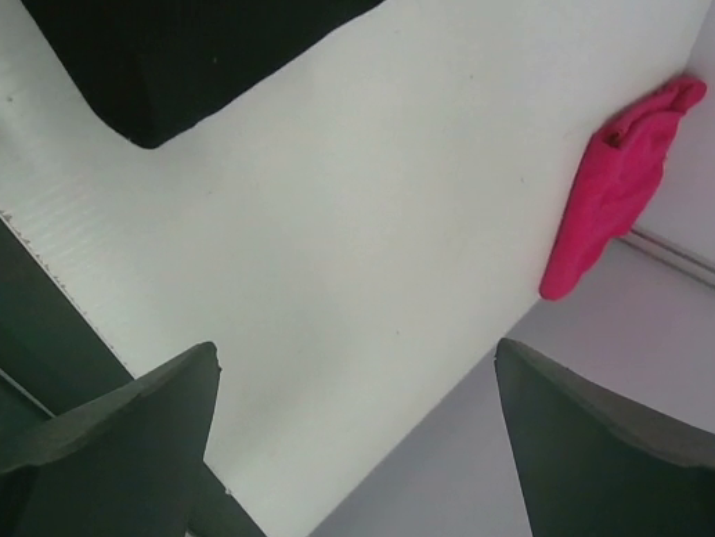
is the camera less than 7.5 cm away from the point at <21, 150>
no

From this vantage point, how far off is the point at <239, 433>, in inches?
14.2 in

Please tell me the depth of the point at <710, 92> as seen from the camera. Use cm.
63.2 cm

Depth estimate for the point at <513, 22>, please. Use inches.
13.4 in

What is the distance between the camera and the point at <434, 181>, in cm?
37.3 cm

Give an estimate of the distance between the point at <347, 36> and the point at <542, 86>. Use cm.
21.7 cm

